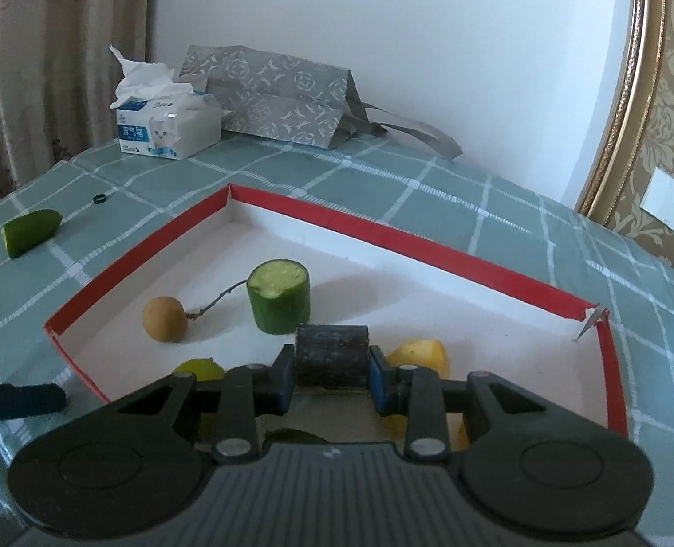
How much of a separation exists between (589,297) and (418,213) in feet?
0.679

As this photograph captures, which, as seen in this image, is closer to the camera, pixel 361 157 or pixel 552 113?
pixel 361 157

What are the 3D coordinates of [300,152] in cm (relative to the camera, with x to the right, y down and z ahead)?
(-4.8, -16.2, 42.2)

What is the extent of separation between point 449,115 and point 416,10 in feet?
0.795

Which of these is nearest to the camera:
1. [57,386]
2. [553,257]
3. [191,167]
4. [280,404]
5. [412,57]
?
[280,404]

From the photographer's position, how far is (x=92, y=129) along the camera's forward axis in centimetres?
74.4

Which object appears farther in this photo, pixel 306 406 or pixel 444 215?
pixel 444 215

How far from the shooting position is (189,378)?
8.3 centimetres

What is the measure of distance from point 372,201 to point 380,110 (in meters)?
0.225

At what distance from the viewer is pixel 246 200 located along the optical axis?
0.262 m

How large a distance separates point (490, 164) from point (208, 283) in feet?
2.054

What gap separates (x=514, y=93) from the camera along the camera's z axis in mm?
518

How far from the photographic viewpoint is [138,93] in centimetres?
34.3

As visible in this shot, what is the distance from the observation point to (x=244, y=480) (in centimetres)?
4.7

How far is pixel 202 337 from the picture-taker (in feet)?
0.593

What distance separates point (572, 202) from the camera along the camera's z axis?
0.517 meters

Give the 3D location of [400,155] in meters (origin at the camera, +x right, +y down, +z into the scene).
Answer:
(0.094, -0.175, 0.465)

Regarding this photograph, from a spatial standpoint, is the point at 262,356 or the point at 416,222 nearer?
the point at 262,356

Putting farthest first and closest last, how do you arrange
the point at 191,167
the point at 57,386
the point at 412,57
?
1. the point at 412,57
2. the point at 191,167
3. the point at 57,386

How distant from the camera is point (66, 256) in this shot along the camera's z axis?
8.51 inches

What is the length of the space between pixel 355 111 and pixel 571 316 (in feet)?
1.311

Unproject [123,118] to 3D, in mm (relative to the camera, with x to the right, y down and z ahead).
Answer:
(-298, -218, 354)

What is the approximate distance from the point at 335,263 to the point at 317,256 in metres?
0.015
